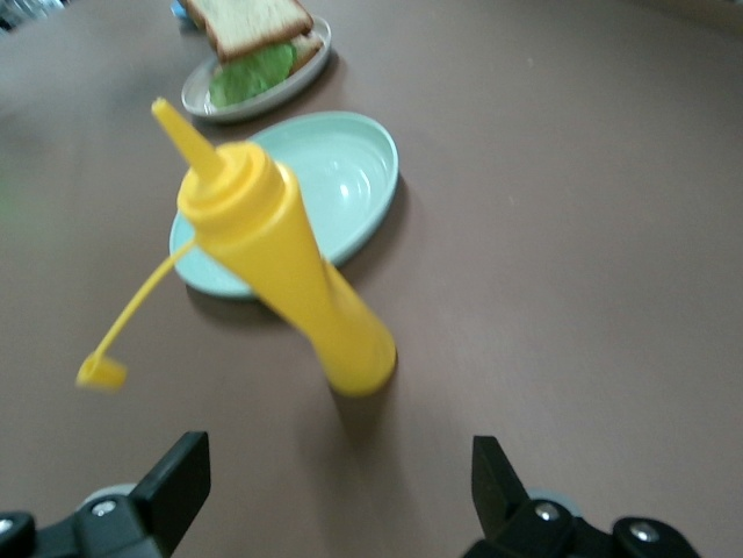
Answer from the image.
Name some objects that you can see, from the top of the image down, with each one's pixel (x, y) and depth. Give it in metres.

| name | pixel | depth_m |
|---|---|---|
| sandwich | [257, 44] | 0.493 |
| white plate | [195, 100] | 0.543 |
| light blue plate | [345, 165] | 0.384 |
| yellow squeeze bottle | [244, 207] | 0.139 |

